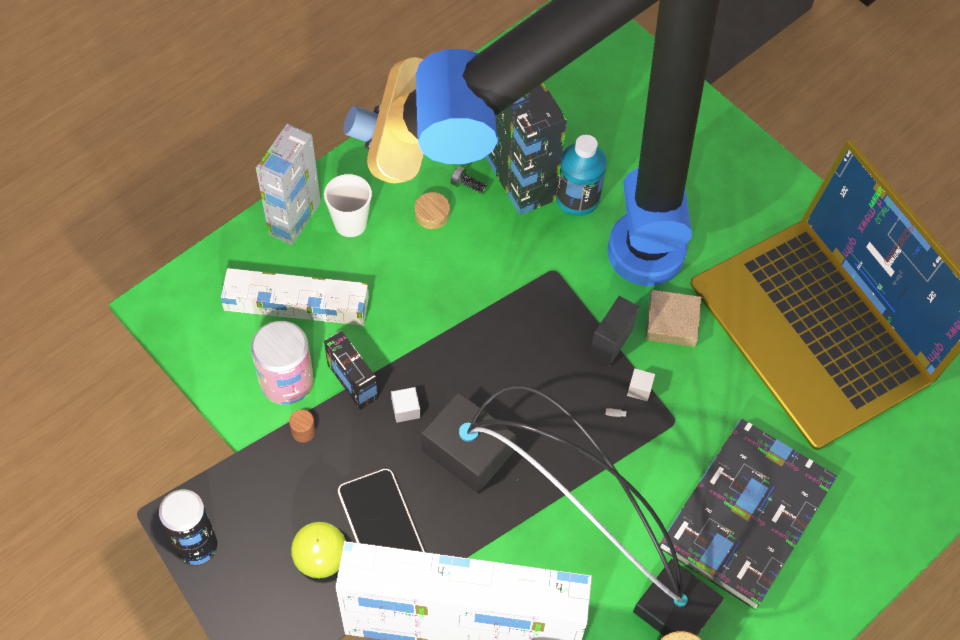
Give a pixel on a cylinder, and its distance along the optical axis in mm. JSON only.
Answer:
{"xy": [302, 425], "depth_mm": 1854}

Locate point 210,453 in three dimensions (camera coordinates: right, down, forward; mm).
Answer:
(-484, 240, 2534)

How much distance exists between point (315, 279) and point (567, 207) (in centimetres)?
38.4

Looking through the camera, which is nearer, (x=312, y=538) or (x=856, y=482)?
(x=312, y=538)

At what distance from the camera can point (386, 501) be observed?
72.37 inches

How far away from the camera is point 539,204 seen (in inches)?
81.26

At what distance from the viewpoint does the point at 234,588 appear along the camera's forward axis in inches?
70.31

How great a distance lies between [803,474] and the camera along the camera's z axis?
1861mm

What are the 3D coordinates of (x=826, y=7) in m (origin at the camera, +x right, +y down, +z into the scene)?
(0.753, -0.679, 3.067)

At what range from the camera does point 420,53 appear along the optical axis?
297.5cm

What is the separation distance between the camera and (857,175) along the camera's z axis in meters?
1.914

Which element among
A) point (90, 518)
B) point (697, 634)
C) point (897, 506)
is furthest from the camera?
point (90, 518)

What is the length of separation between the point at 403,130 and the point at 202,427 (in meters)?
1.118

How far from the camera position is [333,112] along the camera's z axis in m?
2.897

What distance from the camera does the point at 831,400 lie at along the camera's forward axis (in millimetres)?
1924

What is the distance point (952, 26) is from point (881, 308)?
1.322m

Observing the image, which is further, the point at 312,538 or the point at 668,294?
the point at 668,294

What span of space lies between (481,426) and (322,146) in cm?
117.8
